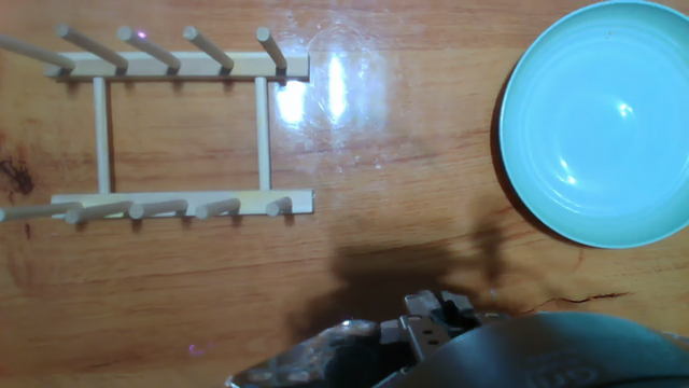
> what is distance of the dish rack at [184, 136] to the camera
[A] 174 centimetres
[B] 41 centimetres
[C] 85 centimetres
[B] 41 centimetres
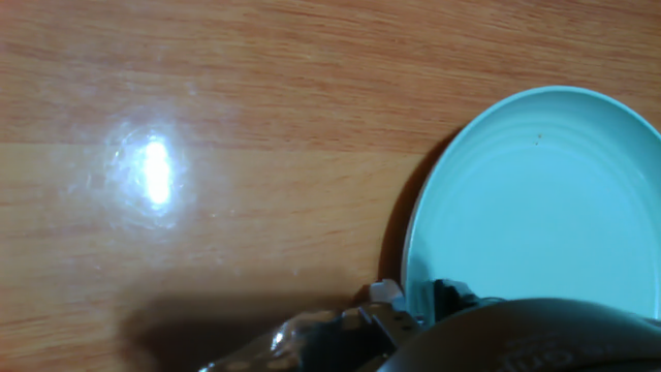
> what is distance of the glossy pale mint-green dish at [537, 196] to the camera
[A] 12 centimetres
[B] 24 centimetres
[B] 24 centimetres
